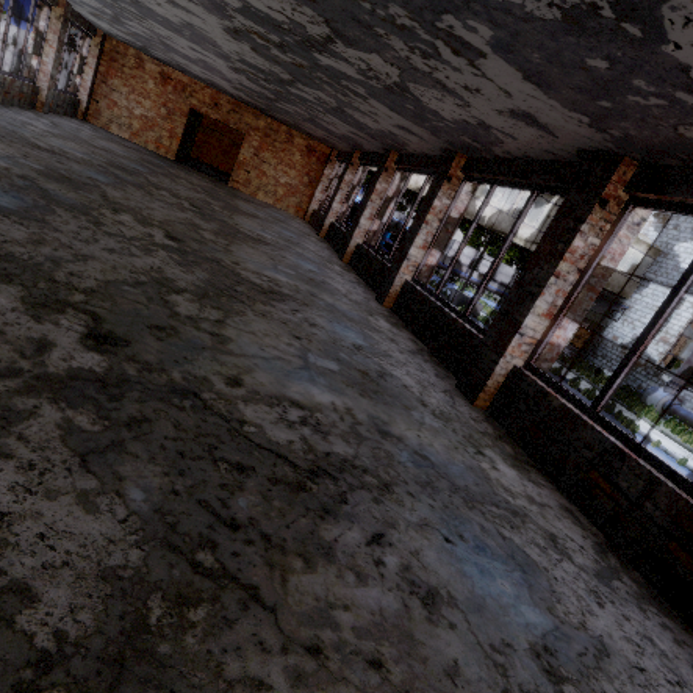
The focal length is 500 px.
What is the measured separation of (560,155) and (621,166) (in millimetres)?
1273

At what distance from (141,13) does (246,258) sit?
22.0ft

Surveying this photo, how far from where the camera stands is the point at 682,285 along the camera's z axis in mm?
4843

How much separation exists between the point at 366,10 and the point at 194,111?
62.4 ft

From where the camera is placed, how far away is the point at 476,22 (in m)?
4.25

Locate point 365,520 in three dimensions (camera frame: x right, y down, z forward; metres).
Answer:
(0.11, 1.05, 2.95)

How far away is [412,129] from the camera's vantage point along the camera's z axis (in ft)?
32.1

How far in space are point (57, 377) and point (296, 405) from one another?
1777mm

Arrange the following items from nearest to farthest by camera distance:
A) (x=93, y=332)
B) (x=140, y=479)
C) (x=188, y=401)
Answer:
1. (x=140, y=479)
2. (x=188, y=401)
3. (x=93, y=332)

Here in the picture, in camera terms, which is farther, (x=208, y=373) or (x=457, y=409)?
(x=457, y=409)

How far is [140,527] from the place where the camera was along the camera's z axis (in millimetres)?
2093

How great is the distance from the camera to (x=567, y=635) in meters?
2.80

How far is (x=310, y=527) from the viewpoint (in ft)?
8.67

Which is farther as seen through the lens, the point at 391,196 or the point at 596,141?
the point at 391,196

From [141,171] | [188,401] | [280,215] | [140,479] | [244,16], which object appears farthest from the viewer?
[280,215]

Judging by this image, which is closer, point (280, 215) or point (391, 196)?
point (391, 196)

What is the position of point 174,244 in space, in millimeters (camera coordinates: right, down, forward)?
(-2542, -1462, 7335)

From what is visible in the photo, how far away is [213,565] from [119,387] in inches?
58.4

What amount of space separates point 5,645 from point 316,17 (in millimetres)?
6522

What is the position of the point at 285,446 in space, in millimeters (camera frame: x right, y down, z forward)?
(-421, 691, 3336)

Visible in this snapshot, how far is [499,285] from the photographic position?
5480cm

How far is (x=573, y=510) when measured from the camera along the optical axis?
4658 millimetres

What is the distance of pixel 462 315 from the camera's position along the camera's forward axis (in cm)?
818
